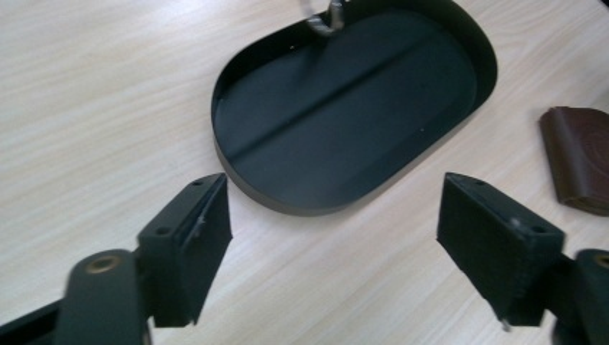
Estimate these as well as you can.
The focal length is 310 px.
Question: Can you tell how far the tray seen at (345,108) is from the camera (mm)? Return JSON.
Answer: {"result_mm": 284}

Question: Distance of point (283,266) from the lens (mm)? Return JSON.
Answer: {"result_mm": 227}

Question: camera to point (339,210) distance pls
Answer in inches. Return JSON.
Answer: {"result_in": 9.6}

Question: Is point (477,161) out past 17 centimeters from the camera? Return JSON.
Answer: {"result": true}

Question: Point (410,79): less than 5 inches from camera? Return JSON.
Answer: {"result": false}

